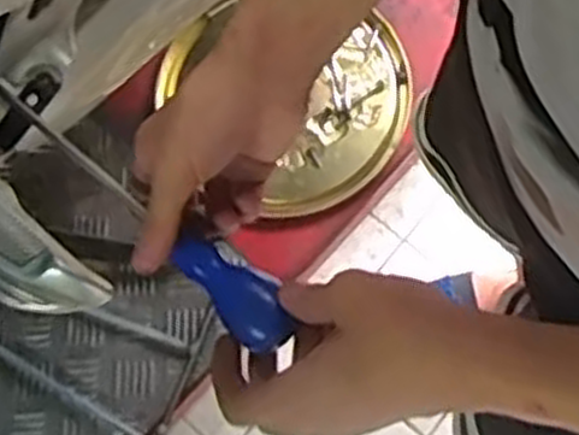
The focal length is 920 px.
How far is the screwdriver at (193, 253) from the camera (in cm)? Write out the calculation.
Opposite edges: (0, 78), (268, 354)
Actual size across the line of sight ≈ 21.1 cm
Size in pixels = √((268 − 0)² + (354 − 78)²) = 385 px
Distance = focal length × actual size ÷ size in pixels = 920 × 21.1 ÷ 385 = 50.4 cm
